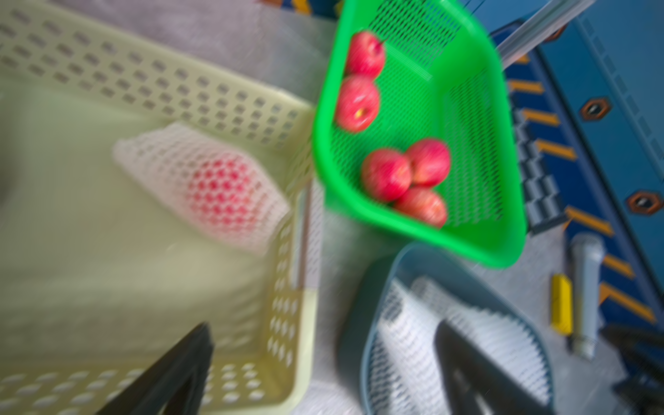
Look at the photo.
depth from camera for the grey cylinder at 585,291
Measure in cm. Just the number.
41.8
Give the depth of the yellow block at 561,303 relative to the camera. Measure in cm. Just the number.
39.9
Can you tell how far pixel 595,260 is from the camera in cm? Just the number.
44.2
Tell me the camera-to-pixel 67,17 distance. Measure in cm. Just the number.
14.5
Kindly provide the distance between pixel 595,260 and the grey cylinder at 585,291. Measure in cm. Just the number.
6.9
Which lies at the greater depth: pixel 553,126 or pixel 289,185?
pixel 553,126
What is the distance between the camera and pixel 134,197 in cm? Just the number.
20.0
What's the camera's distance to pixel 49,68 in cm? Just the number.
17.6
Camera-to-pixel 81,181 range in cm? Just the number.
18.8
